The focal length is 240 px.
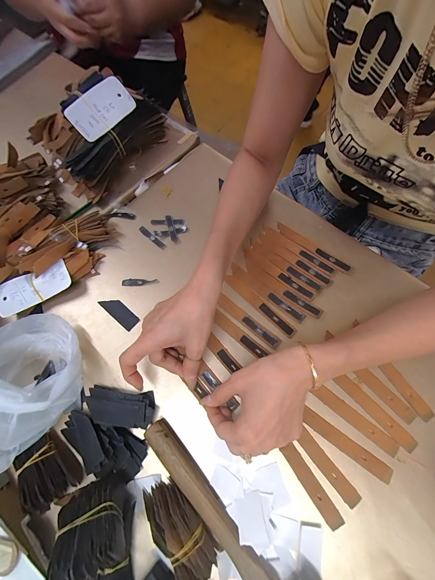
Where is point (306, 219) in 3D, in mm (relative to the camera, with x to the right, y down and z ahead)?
(138, -110, 380)

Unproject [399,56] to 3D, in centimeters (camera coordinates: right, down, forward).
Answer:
(13.0, -16.7, 17.3)

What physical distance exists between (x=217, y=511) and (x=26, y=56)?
1008mm

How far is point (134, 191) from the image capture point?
1.408 ft

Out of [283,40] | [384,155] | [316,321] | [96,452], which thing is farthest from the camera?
[316,321]

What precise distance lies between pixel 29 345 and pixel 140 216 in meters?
0.243

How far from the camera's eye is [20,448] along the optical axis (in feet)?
0.855

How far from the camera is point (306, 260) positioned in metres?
0.353

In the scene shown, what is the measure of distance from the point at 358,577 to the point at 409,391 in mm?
187

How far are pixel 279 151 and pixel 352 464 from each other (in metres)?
0.380

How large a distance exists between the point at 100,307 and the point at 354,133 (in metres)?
0.366

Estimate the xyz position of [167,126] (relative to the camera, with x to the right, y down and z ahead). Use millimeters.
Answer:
(-94, -310, 461)

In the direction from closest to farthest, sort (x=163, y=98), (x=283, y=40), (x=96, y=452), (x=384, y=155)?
(x=283, y=40)
(x=384, y=155)
(x=96, y=452)
(x=163, y=98)

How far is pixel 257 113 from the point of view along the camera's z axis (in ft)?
0.910

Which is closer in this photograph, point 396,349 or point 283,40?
point 283,40

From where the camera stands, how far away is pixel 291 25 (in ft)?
0.647

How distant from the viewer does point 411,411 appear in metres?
0.276

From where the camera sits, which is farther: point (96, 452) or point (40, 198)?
point (40, 198)

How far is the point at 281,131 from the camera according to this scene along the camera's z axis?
11.19 inches

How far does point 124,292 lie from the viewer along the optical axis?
0.356 metres

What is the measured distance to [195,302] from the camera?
10.11 inches

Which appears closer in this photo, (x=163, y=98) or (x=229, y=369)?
(x=229, y=369)

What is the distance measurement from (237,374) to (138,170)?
0.388m
